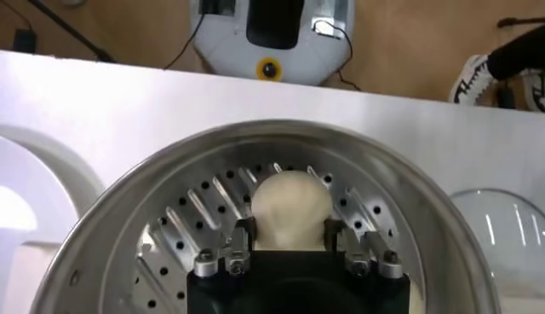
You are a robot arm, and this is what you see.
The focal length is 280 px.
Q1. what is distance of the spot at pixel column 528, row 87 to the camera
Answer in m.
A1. 1.093m

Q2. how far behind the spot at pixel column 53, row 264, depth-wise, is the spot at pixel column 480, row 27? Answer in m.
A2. 1.150m

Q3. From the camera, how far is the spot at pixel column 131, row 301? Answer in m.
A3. 0.228m

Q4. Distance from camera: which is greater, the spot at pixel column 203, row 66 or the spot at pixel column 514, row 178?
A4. the spot at pixel column 203, row 66

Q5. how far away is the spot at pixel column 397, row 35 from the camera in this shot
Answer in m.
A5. 1.257m

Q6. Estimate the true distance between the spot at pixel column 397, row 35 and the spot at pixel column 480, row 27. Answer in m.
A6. 0.422m

